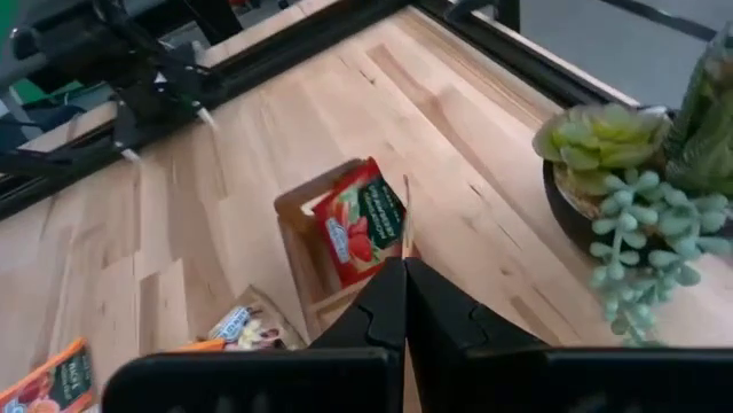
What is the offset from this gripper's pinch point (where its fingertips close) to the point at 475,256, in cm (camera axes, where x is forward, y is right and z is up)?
(15.1, 6.2, -1.6)

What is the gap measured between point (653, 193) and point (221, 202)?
348 mm

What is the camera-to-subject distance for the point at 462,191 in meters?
0.297

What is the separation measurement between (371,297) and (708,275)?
0.237 m

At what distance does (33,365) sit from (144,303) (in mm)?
107

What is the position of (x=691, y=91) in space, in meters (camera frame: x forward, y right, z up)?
(0.163, 0.141, 0.051)

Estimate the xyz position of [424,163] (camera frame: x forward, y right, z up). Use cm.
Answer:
(32.5, 4.5, 3.8)

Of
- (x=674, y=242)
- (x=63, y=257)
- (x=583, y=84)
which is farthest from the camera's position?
(x=63, y=257)

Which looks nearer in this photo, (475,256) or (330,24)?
(475,256)

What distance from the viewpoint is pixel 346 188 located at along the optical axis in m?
0.251

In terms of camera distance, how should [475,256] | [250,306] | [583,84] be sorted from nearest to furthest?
1. [475,256]
2. [250,306]
3. [583,84]

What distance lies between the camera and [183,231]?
364mm

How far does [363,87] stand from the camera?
0.420 m

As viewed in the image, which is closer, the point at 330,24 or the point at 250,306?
the point at 250,306

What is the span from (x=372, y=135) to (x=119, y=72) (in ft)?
1.011

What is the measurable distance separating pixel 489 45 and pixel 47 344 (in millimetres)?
508

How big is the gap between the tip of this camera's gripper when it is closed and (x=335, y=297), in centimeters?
12.0

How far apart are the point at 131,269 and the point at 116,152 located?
189mm

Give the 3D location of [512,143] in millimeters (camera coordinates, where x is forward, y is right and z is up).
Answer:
(309, 116, 53)

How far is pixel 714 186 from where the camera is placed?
158mm

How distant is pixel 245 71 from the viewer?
19.06 inches

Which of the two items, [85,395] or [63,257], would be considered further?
[63,257]

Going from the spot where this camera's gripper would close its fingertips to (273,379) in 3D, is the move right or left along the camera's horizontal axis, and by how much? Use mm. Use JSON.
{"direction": "left", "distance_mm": 20}

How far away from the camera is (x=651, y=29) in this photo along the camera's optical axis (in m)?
1.584

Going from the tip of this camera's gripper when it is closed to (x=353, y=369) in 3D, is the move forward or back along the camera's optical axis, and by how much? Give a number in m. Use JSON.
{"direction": "back", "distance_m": 0.075}

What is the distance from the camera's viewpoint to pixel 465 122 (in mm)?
341

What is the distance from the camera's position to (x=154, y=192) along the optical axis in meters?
0.417
